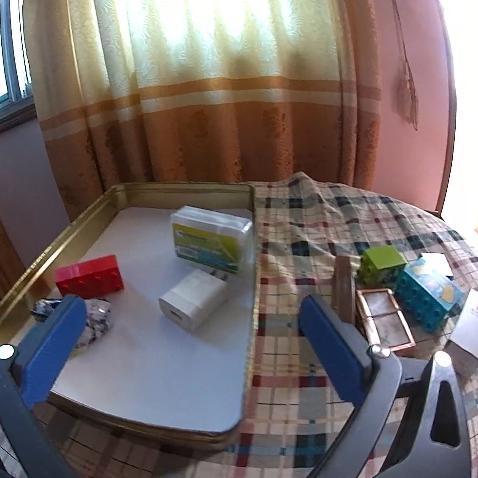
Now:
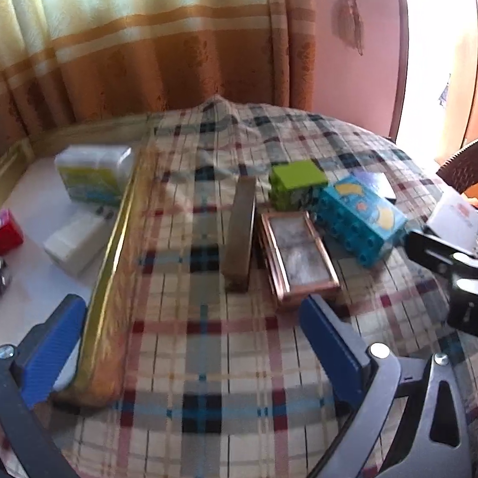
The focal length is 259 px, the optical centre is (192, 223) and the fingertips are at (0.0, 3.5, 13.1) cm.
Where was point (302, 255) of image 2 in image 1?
[388, 323]
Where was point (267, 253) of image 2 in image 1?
[363, 322]
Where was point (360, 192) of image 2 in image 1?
[429, 272]
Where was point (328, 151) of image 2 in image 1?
[398, 233]
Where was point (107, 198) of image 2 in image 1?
[221, 263]
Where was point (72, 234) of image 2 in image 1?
[194, 292]
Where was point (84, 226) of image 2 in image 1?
[205, 286]
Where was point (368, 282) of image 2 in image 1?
[431, 344]
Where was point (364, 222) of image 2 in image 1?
[433, 297]
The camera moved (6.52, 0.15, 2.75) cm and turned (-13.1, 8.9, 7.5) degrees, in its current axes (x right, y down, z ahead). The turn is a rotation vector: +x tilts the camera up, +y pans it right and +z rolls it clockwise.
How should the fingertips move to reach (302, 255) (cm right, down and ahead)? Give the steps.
Same point in image 1: (388, 323)
Lens distortion: too large to triangulate
Depth ≈ 15.4 cm
Right of the camera ≈ 7.0 cm
Down from the camera ≈ 2.1 cm
From the fingertips = (right, down, depth) − fingertips = (7.0, 2.1, 15.4) − (0.0, 3.5, 13.1) = (7.0, -1.4, 2.3) cm
Would closing now pinch that exact spot? no
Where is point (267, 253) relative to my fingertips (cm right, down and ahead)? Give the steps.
Same point in image 1: (363, 322)
Lens distortion: too large to triangulate
Depth ≈ 16.1 cm
Right of the camera ≈ 4.8 cm
Down from the camera ≈ 2.0 cm
From the fingertips = (right, down, depth) − fingertips = (4.8, 2.0, 16.1) − (0.0, 3.5, 13.1) = (4.8, -1.5, 3.0) cm
Would closing now pinch that exact spot? no
